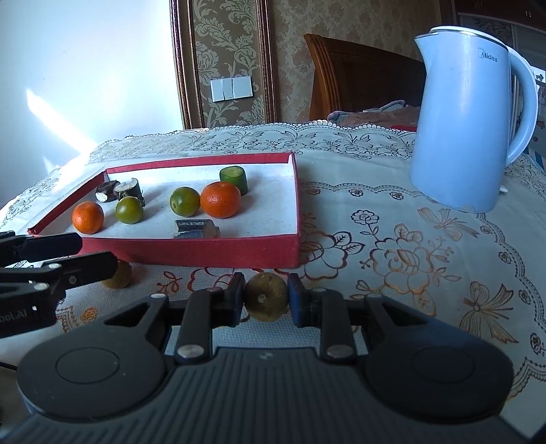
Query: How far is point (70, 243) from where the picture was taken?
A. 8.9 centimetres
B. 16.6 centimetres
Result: B. 16.6 centimetres
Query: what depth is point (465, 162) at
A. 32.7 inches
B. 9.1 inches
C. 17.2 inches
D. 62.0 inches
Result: B. 9.1 inches
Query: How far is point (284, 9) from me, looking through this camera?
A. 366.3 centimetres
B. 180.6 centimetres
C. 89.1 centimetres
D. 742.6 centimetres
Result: C. 89.1 centimetres
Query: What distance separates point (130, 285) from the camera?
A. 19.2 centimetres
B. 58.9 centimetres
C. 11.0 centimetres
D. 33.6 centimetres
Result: A. 19.2 centimetres
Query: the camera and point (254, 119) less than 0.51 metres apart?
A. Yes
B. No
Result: B. No
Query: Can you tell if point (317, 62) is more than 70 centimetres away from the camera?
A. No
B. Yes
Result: B. Yes
